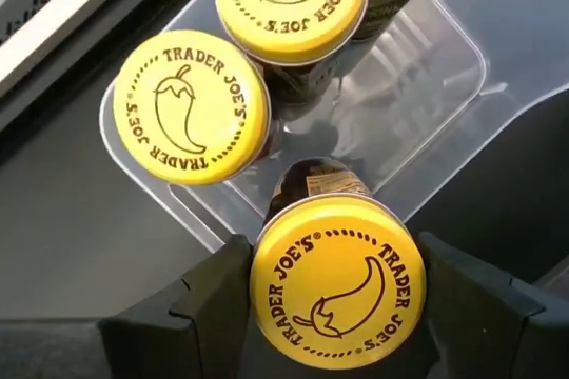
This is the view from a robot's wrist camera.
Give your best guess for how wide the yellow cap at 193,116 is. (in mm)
Maybe 43 millimetres.
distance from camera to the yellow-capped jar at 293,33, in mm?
That's 92 millimetres.
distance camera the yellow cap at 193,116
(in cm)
Around 9.4 centimetres.
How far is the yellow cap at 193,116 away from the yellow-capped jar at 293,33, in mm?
About 35 millimetres.
